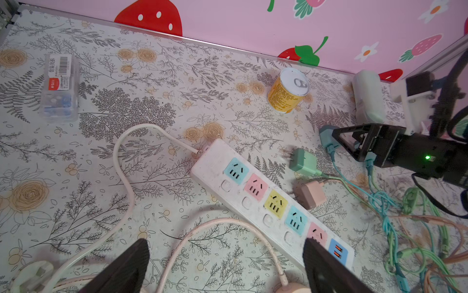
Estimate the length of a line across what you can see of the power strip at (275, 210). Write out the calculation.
Physical size: about 7.8 cm
Endpoints: (260, 230), (289, 195)
Size in pixels = sqrt((289 - 260)^2 + (230 - 195)^2) = 45 px
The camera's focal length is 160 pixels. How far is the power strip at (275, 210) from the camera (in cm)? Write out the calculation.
Distance = focal length * physical size / size in pixels = 160 * 7.8 / 45 = 27.7 cm
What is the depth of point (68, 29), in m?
0.334
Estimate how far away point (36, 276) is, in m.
0.192
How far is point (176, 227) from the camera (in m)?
0.252
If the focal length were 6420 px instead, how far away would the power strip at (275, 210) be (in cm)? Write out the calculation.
Distance = focal length * physical size / size in pixels = 6420 * 7.8 / 45 = 1112.8 cm
